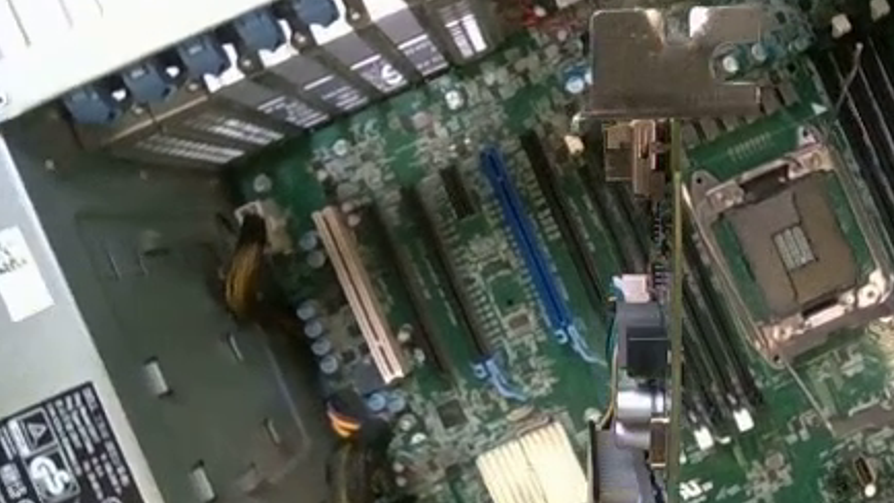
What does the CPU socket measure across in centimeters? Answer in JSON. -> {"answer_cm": 7.8}
